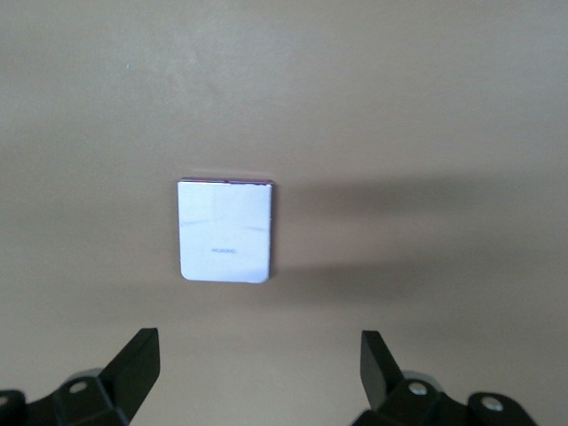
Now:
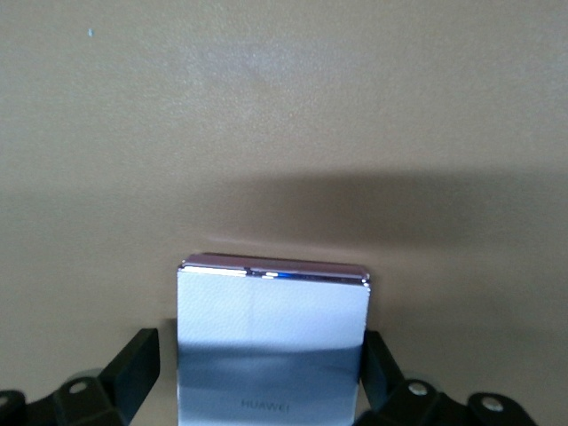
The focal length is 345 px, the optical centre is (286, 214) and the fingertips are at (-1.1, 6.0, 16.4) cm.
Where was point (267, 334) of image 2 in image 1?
[222, 213]
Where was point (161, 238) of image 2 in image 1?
[167, 170]
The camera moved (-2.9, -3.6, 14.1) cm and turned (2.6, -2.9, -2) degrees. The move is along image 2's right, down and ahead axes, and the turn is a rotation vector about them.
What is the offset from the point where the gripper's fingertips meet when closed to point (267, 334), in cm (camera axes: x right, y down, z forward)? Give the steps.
In image 1: (222, 213)
Lens distortion: small
Corrected for the turn = (222, 213) rotated by (-2.6, 2.9, 2) degrees = (240, 227)
Shift in y = 227 − 334 = -107 px
Pixels from centre = 227 − 214 = 13 px
Depth = (focal length × move down − pixels from centre × move ahead) ÷ shift = (345 × (-3.6) − 13 × 14.1) ÷ (-107) = (-1242 − 183.3) ÷ (-107) = -1425.3 ÷ (-107) = 13.3 cm
Right of the camera = (x − centre x) × depth ÷ focal length = (267 − 286) × 13.3 ÷ 345 = -0.7 cm
Down from the camera = (y − centre y) × depth ÷ focal length = (334 − 214) × 13.3 ÷ 345 = 4.6 cm
From the fingertips = (right, down, depth) − fingertips = (-0.7, 4.6, 13.3) − (-1.1, 6.0, 16.4) = (0.4, -1.4, -3.1) cm
Between the fingers? maybe
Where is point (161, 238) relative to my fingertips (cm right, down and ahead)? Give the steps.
In image 1: (167, 170)
Lens distortion: small
Corrected for the turn = (167, 170) rotated by (-2.6, 2.9, 2) degrees = (188, 183)
Shift in y = 183 − 238 = -55 px
Pixels from centre = 183 − 214 = -31 px
Depth = (focal length × move down − pixels from centre × move ahead) ÷ shift = (345 × (-3.6) − (-31) × 14.1) ÷ (-55) = (-1242 − (-437.1)) ÷ (-55) = -804.9 ÷ (-55) = 14.6 cm
Right of the camera = (x − centre x) × depth ÷ focal length = (161 − 286) × 14.6 ÷ 345 = -5.3 cm
Down from the camera = (y − centre y) × depth ÷ focal length = (238 − 214) × 14.6 ÷ 345 = 1.0 cm
From the fingertips = (right, down, depth) − fingertips = (-5.3, 1.0, 14.6) − (-1.1, 6.0, 16.4) = (-4.2, -5.0, -1.8) cm
Between the fingers? no
